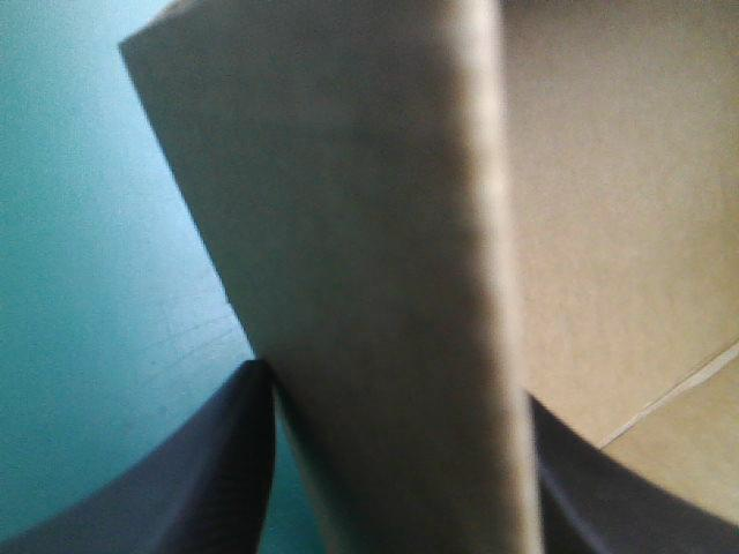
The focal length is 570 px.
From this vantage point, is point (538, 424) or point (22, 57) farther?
point (22, 57)

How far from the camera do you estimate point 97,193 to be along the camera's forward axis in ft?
1.010

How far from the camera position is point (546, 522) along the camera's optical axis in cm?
7.1

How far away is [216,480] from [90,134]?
288 millimetres

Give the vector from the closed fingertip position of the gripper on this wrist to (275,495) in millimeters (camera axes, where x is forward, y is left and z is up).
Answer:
(166, 46, -92)

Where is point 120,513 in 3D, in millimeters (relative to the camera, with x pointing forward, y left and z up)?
(66, 28, -30)

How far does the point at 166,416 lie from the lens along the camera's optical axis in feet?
0.930

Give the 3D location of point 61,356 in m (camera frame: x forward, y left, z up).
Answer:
(0.280, 0.147, -0.052)

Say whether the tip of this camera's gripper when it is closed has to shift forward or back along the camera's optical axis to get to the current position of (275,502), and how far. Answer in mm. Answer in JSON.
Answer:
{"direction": "forward", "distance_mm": 165}

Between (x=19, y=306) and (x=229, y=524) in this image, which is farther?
(x=19, y=306)

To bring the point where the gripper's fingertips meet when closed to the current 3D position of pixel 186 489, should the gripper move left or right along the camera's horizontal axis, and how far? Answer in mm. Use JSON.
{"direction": "left", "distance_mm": 24}

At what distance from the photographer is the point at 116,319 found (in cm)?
29.1

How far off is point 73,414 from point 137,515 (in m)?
0.241

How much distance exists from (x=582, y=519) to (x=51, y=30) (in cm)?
37.0

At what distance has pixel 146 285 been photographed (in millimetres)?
300

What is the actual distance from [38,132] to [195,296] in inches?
4.81

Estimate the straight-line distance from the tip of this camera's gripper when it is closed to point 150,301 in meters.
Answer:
0.210

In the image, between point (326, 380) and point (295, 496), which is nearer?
point (326, 380)

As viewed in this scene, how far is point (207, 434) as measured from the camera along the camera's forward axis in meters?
0.086

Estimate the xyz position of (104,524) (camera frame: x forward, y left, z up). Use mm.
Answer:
(64, 29, -31)

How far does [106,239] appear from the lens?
30.2 centimetres

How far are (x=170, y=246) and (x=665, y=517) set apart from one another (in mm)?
284

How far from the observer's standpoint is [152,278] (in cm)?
30.2

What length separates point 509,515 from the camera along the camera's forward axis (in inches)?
2.89

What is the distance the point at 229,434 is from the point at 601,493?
5.2 cm
